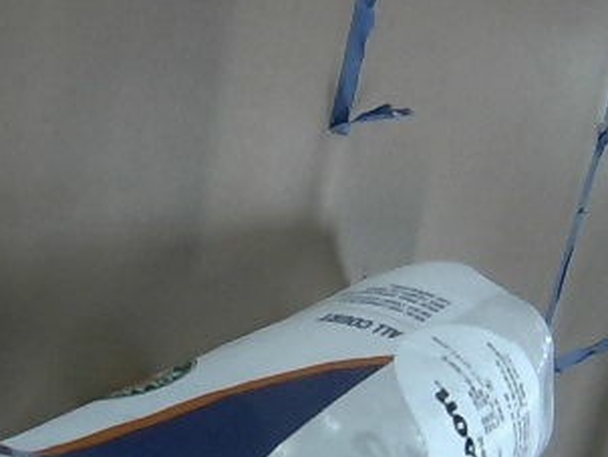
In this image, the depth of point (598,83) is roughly 455 millimetres.
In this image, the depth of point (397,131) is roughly 312 millimetres.
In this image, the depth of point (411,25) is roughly 301 millimetres.
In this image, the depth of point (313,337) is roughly 224 millimetres.
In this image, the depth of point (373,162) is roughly 304 millimetres.
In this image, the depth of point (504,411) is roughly 239 millimetres.
